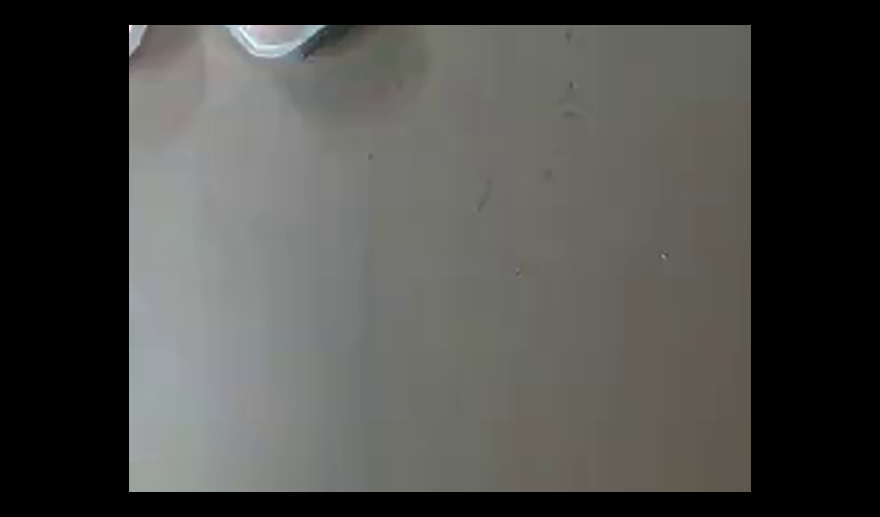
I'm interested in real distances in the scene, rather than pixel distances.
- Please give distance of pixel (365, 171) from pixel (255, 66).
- 10.6 cm
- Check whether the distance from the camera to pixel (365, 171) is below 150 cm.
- yes
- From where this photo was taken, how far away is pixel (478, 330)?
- 61.3 cm
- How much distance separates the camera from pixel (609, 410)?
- 60.6 cm
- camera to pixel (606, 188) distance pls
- 60.2 cm
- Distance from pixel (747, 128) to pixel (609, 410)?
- 22.1 cm
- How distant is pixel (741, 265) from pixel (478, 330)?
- 19.0 cm
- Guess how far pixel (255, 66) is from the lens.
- 62.2 cm
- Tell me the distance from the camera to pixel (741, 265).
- 59.4 cm
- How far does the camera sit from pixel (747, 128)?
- 59.1 cm
